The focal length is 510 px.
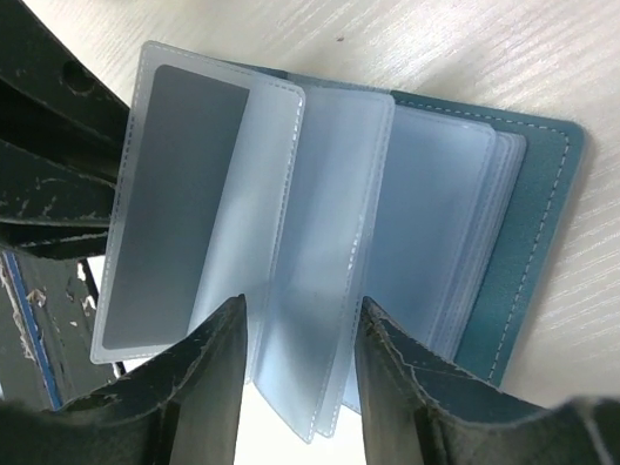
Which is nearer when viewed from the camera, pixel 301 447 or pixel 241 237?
pixel 241 237

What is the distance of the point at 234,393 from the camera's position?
0.116m

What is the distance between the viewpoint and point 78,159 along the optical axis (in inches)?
5.51

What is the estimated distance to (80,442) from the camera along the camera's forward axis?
1.69 inches

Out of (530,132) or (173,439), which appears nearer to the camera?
(173,439)

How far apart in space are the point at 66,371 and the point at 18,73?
0.205 metres

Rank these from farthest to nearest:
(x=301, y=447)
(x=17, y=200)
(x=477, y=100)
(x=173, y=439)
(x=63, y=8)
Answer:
(x=63, y=8) → (x=301, y=447) → (x=477, y=100) → (x=17, y=200) → (x=173, y=439)

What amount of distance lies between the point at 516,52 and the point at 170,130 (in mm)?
98

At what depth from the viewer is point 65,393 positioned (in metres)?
0.275

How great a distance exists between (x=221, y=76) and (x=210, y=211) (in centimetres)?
4.1

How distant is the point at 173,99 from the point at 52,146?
3.5 centimetres

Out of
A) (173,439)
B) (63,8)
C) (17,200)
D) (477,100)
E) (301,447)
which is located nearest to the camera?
(173,439)

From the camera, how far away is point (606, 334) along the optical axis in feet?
0.436

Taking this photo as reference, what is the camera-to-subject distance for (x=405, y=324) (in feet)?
0.498

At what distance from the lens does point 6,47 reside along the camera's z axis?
11.4cm

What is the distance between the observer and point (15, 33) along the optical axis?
115 mm

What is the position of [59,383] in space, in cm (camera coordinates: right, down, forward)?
(-14.0, 8.4, 27.8)

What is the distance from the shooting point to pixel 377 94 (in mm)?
125

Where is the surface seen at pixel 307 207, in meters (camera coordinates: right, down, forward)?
(-0.001, -0.007, 0.141)

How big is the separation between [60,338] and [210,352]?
0.712 ft

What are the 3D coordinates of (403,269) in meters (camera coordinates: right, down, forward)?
(0.028, 0.011, 0.151)

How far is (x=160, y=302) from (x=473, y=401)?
11.0 centimetres

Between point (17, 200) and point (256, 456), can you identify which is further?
point (256, 456)
